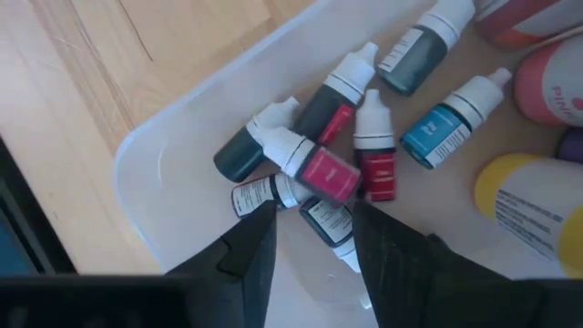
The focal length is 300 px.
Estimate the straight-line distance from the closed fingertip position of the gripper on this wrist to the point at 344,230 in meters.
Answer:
0.029

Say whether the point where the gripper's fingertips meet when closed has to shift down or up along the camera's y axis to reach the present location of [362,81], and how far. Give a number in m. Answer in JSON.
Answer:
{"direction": "up", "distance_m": 0.053}

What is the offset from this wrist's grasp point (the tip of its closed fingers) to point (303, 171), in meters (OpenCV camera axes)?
(-0.006, -0.015, 0.005)

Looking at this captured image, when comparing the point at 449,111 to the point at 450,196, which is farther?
the point at 450,196

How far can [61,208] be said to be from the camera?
0.609 ft

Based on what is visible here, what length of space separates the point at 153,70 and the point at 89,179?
8.0cm

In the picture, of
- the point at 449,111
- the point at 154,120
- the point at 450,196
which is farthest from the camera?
the point at 154,120

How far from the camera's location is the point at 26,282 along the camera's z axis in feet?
0.117

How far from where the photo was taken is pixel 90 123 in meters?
0.171

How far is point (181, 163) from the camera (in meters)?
0.164

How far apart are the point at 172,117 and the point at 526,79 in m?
0.163

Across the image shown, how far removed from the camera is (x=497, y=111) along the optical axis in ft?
0.420

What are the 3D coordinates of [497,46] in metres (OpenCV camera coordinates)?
(0.087, -0.050, 0.123)

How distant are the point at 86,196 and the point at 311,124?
5.90 inches

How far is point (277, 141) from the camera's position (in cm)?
12.2

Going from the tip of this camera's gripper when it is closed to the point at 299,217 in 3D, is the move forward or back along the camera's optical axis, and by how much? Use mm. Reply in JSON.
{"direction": "forward", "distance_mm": 47}

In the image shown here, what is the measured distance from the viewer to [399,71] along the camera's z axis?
4.72 inches

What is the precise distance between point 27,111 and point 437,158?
0.752ft

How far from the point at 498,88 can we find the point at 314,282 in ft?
0.414

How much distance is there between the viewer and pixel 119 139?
169 millimetres

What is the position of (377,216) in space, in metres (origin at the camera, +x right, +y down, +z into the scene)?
(0.026, 0.016, 0.088)

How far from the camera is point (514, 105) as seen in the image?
0.126 metres

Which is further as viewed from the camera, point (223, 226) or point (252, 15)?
point (223, 226)

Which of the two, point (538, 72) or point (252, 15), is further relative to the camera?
point (252, 15)

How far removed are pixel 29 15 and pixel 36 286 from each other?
0.201 m

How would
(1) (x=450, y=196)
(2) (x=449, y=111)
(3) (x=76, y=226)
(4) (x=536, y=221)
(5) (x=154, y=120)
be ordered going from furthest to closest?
(3) (x=76, y=226), (5) (x=154, y=120), (1) (x=450, y=196), (2) (x=449, y=111), (4) (x=536, y=221)

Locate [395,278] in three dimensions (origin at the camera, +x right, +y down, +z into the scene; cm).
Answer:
(2.7, 2.9, 7.5)
